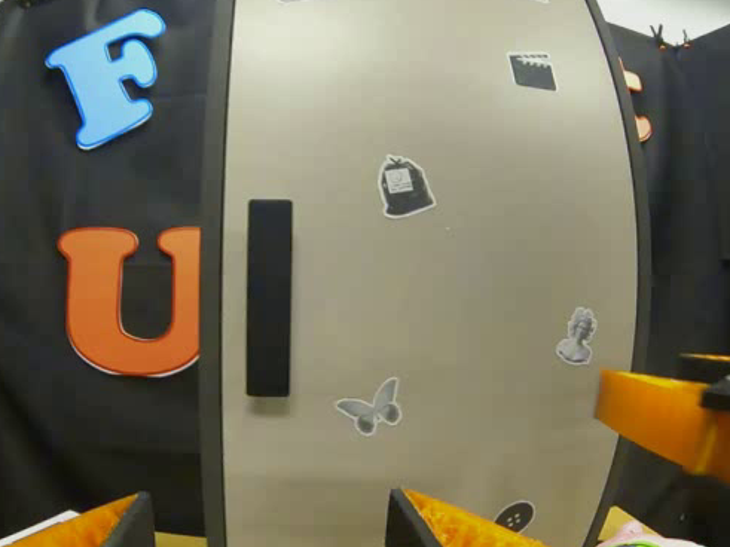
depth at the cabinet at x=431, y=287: 35 centimetres
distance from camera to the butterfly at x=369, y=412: 34 centimetres
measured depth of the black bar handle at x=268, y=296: 33 centimetres
